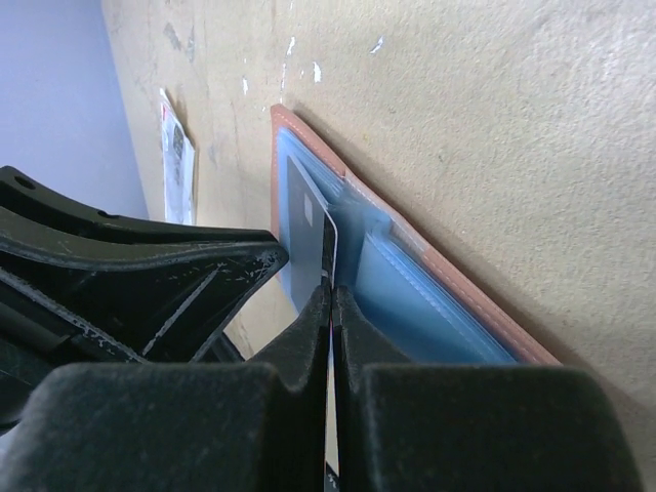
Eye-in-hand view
> If you measured straight from the spot at [284, 215] to the spot at [288, 291] with a ruler, what would you get (inches)?
roughly 1.7 inches
> If you measured straight from the spot at [605, 292] to the spot at [57, 424] with a ruler, what would you get (inches)?
roughly 4.0 inches
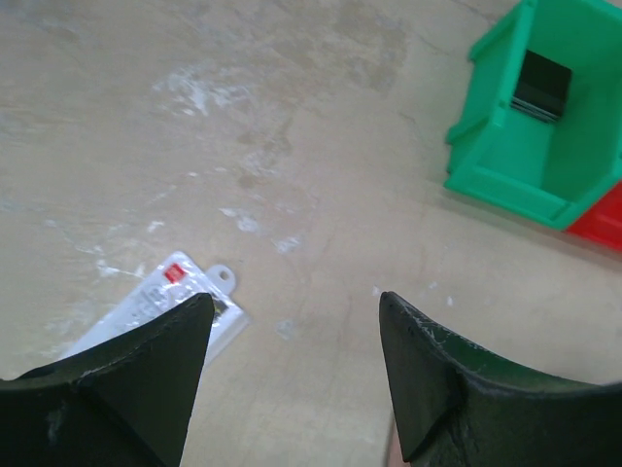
> If you measured straight from the spot at [447, 290] to the spot at [167, 197] with a ruler, what would you get (inches)?
roughly 10.0 inches
> If you measured straight from the spot at [455, 133] to the spot at [443, 377] with a ruler, what would you get (inches)?
roughly 12.0 inches
